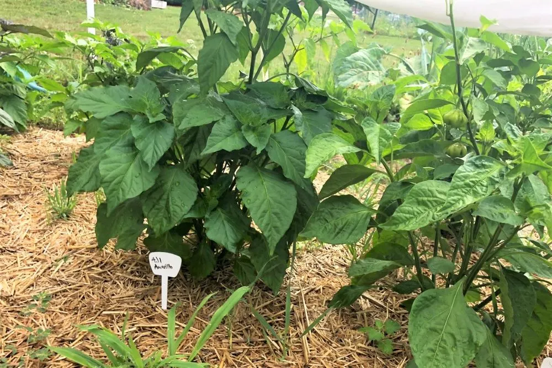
> Could a parallel gripper set to 2.9 centimeters close around the white plastic plant tag located at (164, 270)?
nope
> Next: overall length of the leafy green plant located at (131, 352). Use centimetres. Answer in a sentence.
It's about 36.3 centimeters long.
> Determine the physical width of the pepper plant branch located at (272, 45). Use centimetres. Tell me briefly.
Just about 0.8 centimeters.
> Is it the leafy green plant located at (131, 352) or the pepper plant branch located at (272, 45) that's closer to the camera? Tell me briefly.
The leafy green plant, by the look of it.
